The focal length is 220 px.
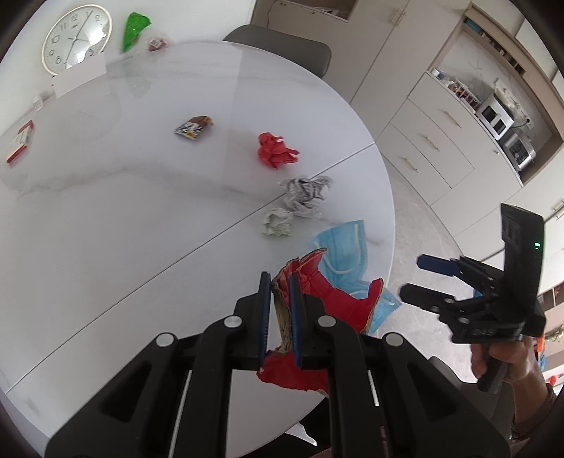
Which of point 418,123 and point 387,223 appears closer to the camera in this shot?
point 387,223

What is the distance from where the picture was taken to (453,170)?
130.7 centimetres

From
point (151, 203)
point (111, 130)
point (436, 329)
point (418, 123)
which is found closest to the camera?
point (151, 203)

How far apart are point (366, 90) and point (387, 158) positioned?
0.658 meters

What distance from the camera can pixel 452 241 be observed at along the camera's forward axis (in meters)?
1.610

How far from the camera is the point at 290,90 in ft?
1.620

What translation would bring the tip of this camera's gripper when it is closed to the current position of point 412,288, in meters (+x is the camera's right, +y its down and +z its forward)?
(0.115, 0.015, 0.025)

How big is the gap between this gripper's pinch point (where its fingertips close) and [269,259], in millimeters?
138

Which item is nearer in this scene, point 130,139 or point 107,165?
point 107,165

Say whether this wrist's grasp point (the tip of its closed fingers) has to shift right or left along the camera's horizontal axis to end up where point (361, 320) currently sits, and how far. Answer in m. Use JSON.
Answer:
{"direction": "right", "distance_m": 0.046}

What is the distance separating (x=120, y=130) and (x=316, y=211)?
15.22 inches

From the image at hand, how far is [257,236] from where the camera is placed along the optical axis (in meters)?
0.278

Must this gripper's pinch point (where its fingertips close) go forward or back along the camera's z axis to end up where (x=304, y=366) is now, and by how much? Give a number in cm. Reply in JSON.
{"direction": "back", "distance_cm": 6.6}

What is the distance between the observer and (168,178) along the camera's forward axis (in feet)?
0.918

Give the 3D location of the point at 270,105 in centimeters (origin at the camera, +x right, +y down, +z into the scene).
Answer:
(-1.7, -27.9, 42.9)

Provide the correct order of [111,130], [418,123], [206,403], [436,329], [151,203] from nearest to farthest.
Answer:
[206,403]
[151,203]
[111,130]
[436,329]
[418,123]

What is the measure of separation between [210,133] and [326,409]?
45.5cm

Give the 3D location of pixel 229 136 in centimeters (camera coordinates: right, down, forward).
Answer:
(-8.6, -16.4, 34.9)

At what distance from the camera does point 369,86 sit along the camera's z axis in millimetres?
1455

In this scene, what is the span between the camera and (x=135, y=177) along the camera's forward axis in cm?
26.5

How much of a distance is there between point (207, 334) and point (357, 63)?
2.104m

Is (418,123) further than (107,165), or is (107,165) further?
(418,123)

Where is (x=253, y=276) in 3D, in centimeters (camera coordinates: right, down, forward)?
(-2.9, 5.6, 25.3)

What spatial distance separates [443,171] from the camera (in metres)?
1.389

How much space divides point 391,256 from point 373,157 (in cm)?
24.1

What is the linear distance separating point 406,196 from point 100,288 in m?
2.019

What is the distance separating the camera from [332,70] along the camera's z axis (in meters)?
1.594
